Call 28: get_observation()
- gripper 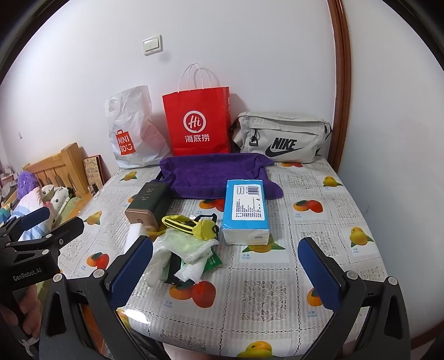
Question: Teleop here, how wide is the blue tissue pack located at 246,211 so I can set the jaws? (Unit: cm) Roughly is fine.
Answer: 9 centimetres

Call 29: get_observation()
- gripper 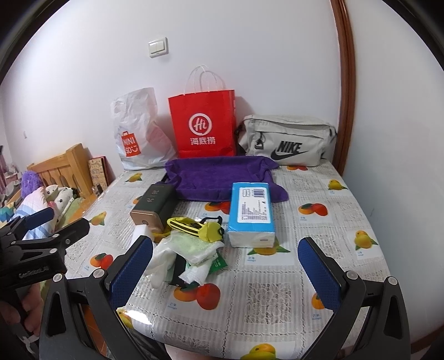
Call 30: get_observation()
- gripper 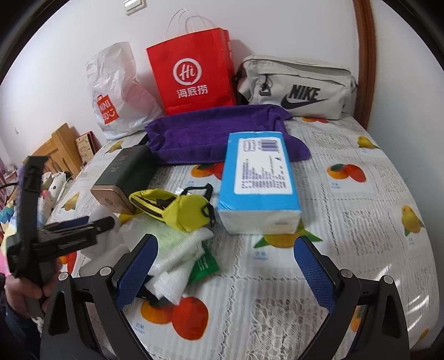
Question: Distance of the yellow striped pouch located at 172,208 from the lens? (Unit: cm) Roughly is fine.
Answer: 16 centimetres

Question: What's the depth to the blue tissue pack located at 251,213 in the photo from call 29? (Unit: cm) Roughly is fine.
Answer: 34 centimetres

